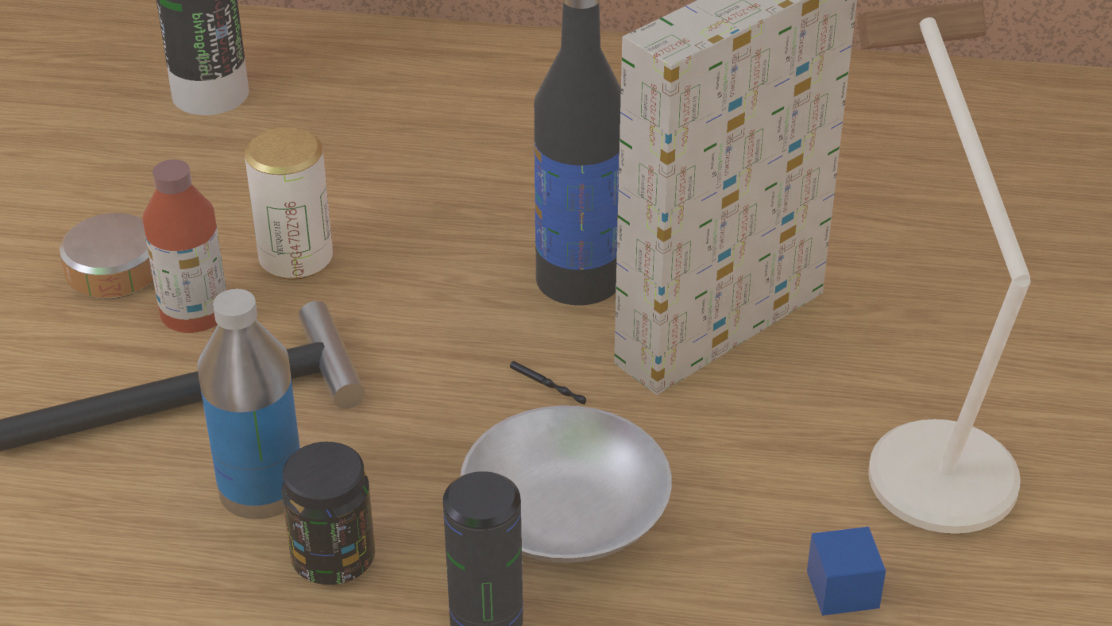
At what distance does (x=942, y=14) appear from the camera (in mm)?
1401

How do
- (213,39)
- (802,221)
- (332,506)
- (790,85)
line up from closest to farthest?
1. (332,506)
2. (790,85)
3. (802,221)
4. (213,39)

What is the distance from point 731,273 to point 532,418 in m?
0.204

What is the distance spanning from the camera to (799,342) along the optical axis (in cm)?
161.2

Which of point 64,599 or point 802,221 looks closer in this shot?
point 64,599

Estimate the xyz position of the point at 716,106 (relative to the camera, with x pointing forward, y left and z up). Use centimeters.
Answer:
(141.4, -11.9, 15.3)

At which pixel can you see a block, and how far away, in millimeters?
[846, 570], 1362 millimeters

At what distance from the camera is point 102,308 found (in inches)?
64.85

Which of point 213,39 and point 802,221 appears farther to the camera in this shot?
point 213,39

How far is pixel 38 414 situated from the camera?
1511mm

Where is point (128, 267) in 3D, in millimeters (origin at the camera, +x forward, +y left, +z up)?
(1639, 368, 39)

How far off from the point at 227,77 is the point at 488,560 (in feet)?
2.403

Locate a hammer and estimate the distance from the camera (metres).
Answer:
[187,389], 1.538 metres

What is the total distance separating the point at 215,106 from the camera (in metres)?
1.863

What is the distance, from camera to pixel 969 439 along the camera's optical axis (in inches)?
58.98

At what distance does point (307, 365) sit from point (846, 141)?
0.589 meters

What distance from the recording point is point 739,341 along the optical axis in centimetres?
160.6

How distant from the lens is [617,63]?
6.347 ft

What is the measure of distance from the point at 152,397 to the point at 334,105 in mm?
456
